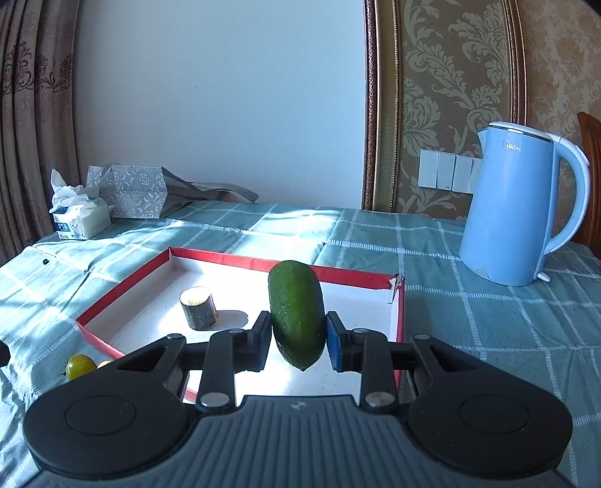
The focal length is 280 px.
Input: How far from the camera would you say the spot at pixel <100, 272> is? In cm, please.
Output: Approximately 37.4 cm
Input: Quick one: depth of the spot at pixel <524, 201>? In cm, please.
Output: Approximately 29.0 cm
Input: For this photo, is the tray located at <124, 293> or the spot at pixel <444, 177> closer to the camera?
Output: The tray located at <124, 293>
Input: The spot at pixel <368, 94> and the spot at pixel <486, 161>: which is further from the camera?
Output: The spot at pixel <368, 94>
